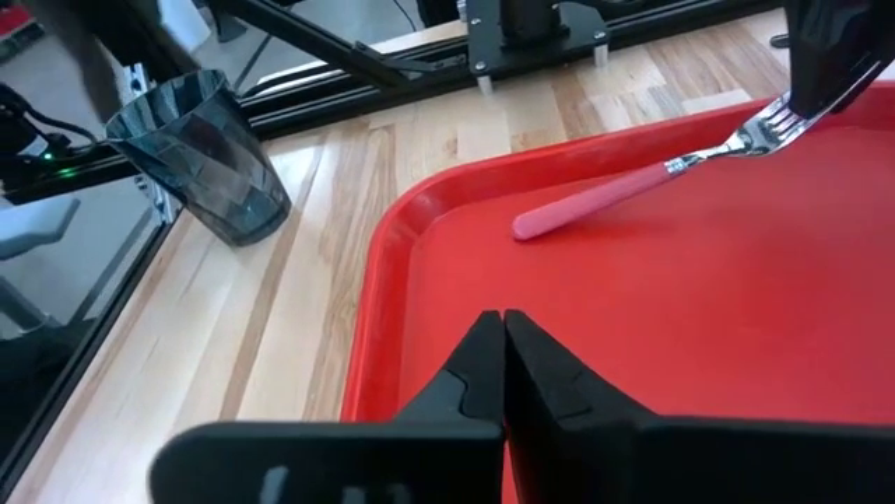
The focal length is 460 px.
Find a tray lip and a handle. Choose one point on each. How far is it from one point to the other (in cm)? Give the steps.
Tray lip: at (355, 356), depth ≈ 22.7 cm
Handle: at (548, 217), depth ≈ 27.9 cm
Difference across the image ≈ 13.0 cm
Depth difference = 27.9 - 22.7 = 5.2 cm
Straight-line distance = √(difference across the image² + depth difference²) = √(13.0² + 5.2²) = 14.0 cm
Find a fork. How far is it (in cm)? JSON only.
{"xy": [775, 126], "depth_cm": 23.5}
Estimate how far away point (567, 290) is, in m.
0.254
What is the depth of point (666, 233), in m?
0.261
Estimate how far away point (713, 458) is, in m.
0.033
